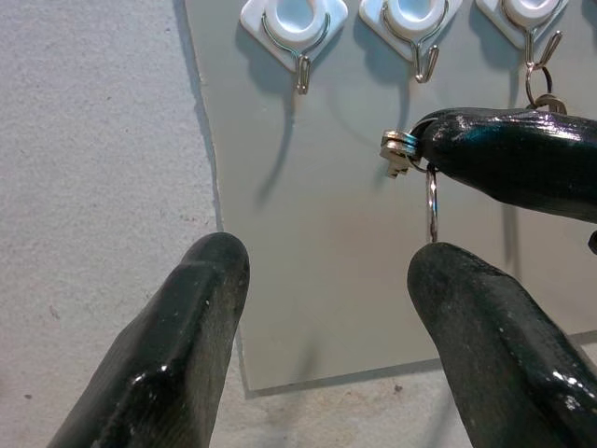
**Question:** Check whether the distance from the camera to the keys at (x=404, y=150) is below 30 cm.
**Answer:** Yes

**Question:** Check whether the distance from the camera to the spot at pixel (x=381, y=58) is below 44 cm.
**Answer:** Yes

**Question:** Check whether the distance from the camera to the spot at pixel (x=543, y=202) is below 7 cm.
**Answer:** No

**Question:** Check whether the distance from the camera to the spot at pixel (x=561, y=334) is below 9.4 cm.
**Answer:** Yes

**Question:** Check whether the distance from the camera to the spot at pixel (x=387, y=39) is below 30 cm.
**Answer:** Yes

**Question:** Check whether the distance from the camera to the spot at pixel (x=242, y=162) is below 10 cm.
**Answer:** No

